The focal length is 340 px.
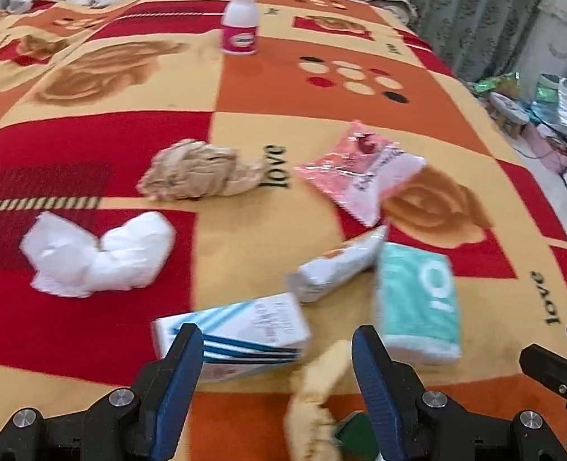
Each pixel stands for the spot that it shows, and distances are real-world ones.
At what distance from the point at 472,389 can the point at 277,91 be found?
0.337 metres

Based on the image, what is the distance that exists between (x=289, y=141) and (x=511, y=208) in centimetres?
24.1

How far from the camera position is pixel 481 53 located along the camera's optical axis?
1.842 metres

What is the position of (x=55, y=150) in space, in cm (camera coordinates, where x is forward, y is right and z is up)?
(25.3, -20.3, 7.5)

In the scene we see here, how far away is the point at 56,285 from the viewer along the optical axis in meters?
0.161

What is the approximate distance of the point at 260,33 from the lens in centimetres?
48.9

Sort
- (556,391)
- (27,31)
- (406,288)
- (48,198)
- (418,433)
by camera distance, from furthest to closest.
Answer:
(27,31)
(48,198)
(406,288)
(556,391)
(418,433)

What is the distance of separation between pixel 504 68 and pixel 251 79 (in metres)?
2.438

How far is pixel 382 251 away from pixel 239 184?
105mm

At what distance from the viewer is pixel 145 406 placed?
7.3 cm

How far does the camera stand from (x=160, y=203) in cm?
23.2

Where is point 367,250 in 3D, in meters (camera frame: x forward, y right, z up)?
(0.206, 0.051, -0.012)

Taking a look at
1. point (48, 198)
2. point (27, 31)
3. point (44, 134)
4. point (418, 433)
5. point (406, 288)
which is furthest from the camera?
point (27, 31)

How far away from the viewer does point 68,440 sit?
0.199 ft

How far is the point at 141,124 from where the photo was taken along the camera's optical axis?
11.41 inches

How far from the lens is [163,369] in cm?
8.8

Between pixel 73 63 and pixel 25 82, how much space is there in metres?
0.193

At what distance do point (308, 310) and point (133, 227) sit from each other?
4.37 inches

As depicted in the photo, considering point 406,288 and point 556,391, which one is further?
point 406,288

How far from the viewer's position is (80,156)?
25.2 centimetres

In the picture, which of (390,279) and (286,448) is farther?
(390,279)

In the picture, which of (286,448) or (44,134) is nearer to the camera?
(286,448)

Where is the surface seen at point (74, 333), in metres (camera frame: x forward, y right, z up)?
(0.162, -0.117, -0.056)
